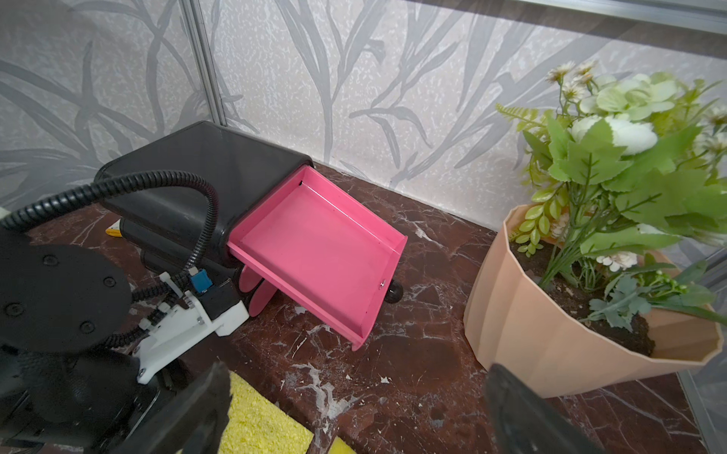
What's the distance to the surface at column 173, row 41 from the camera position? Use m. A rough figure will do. 0.65 metres
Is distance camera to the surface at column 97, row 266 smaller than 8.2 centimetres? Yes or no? no
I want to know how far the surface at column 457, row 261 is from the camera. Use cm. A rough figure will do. 51 centimetres
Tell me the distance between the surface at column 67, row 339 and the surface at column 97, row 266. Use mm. 42 millimetres
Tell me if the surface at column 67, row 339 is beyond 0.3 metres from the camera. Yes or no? no
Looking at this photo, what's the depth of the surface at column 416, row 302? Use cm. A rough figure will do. 44 centimetres
